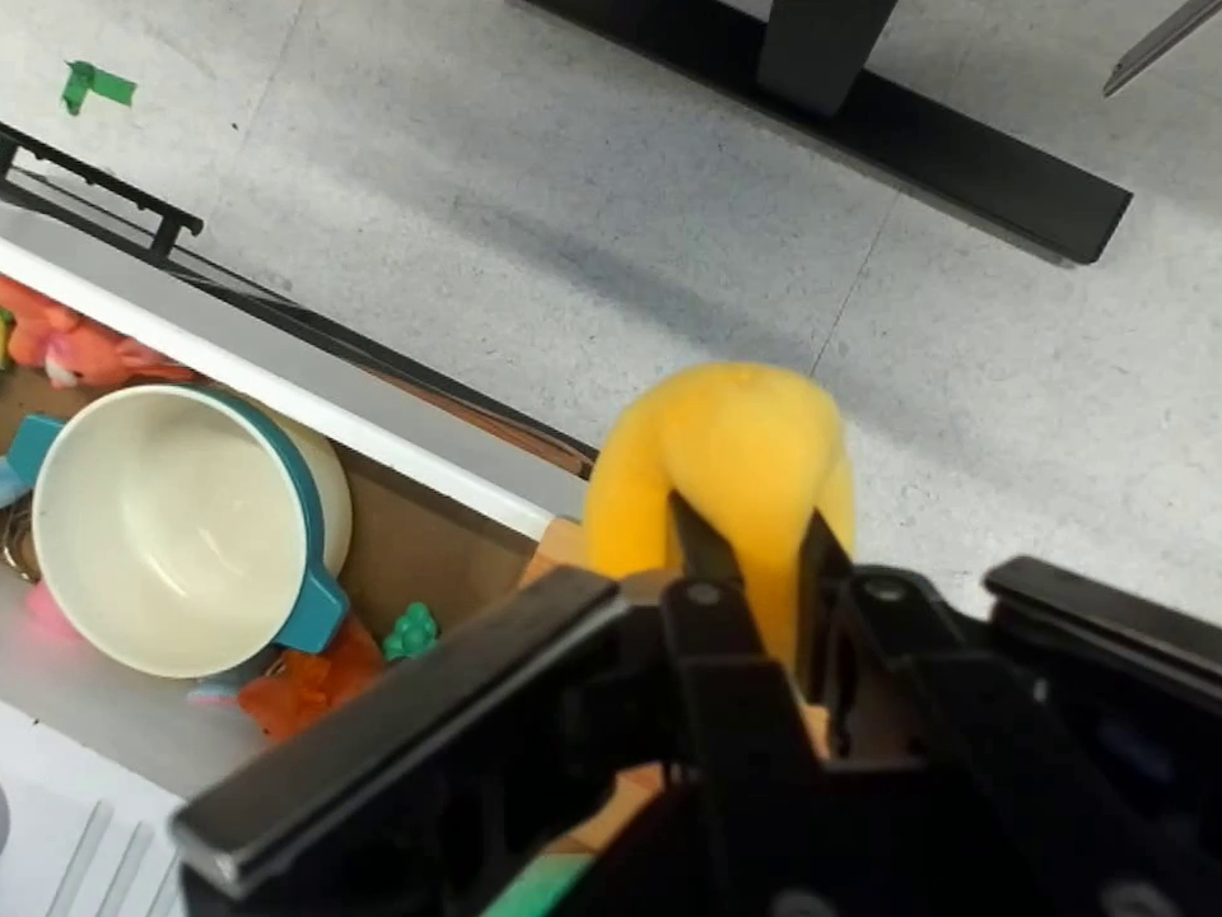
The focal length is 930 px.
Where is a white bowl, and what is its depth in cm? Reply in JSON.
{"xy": [169, 530], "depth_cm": 44.4}
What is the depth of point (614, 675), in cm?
11.5
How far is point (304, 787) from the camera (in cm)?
8.7
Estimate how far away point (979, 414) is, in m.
0.895
